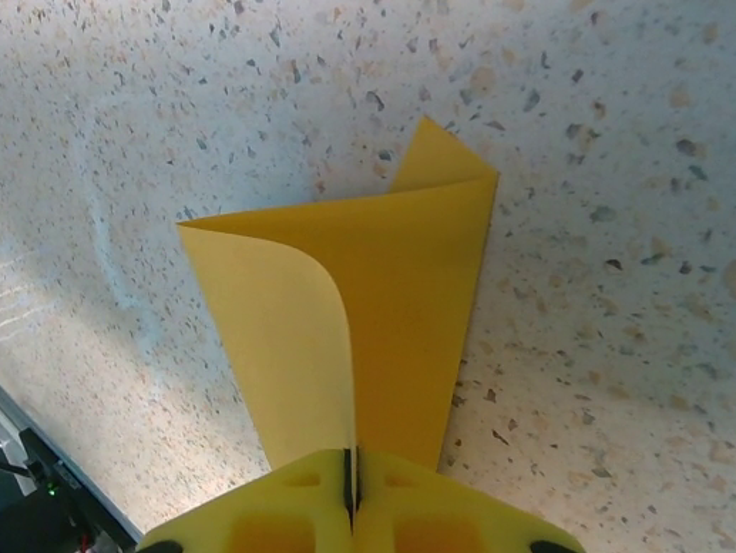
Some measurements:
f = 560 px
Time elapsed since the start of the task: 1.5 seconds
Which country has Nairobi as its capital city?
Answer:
Kenya
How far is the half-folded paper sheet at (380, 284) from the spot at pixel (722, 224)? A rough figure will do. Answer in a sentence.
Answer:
It's about 54 mm.
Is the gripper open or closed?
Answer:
The gripper is closed, with its jaws pinching the yellow material.
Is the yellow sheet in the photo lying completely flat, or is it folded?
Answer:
The yellow sheet is folded over.
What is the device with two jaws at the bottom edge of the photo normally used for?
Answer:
Gripping and holding objects
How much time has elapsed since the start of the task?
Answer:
1.5 seconds
